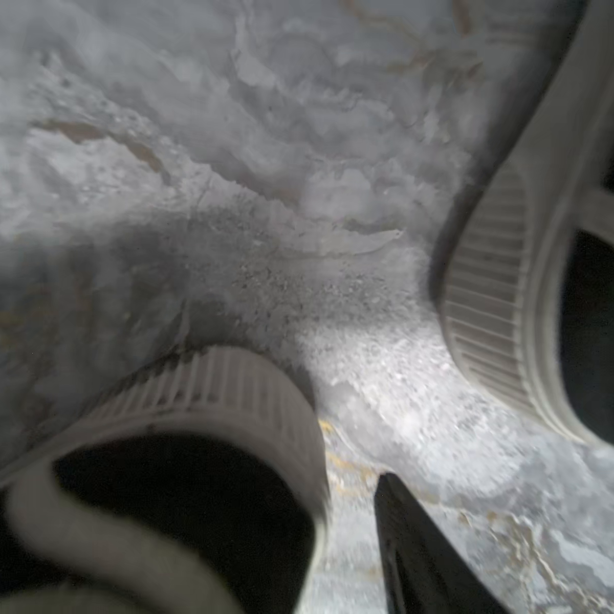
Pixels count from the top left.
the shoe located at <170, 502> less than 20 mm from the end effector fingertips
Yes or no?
no
